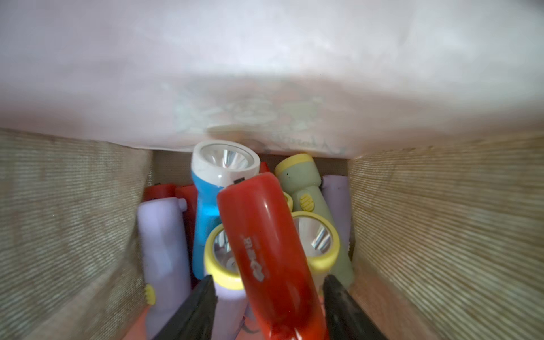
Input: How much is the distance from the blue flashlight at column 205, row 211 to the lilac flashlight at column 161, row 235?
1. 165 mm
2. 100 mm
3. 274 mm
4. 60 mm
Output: 4
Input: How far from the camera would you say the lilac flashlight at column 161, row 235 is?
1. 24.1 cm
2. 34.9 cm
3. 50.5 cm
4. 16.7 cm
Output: 4
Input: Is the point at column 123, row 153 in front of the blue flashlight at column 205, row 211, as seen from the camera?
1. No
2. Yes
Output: 1
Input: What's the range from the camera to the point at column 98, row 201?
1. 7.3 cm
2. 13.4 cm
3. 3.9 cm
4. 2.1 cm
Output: 2
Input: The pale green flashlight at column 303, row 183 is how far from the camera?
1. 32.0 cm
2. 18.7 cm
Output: 2
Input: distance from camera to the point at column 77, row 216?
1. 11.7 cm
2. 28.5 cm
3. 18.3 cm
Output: 1
